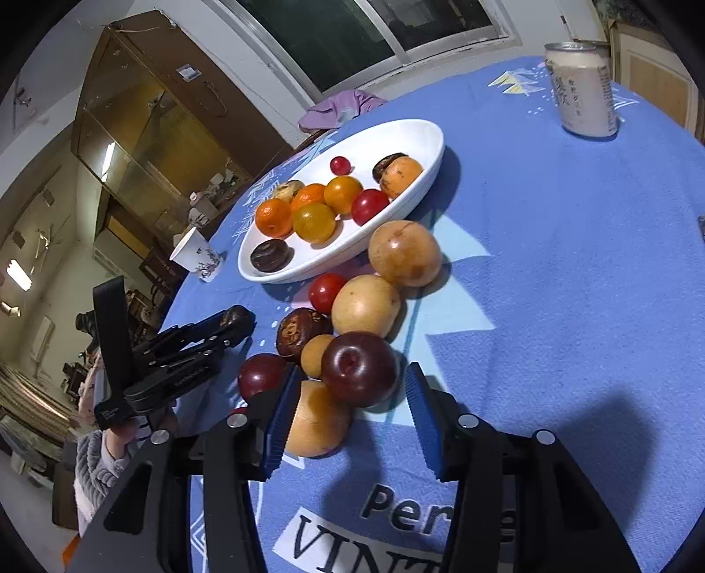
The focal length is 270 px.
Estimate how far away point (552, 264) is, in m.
0.121
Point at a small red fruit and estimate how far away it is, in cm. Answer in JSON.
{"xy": [341, 165], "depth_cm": 31.1}
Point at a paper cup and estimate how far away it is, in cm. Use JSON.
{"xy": [192, 253], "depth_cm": 38.6}
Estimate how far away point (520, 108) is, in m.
0.220
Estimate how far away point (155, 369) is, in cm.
17.5
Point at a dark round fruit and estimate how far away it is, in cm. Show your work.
Position in the image: (358, 365)
Edges: (325, 350), (394, 385)
Apparent span = sqrt((394 - 325)^2 + (385 - 350)^2) = 77 px
Actual span ≈ 3.8 cm
Depth = focal length * actual span / apparent span = 270 * 3.8 / 77 = 13.3 cm
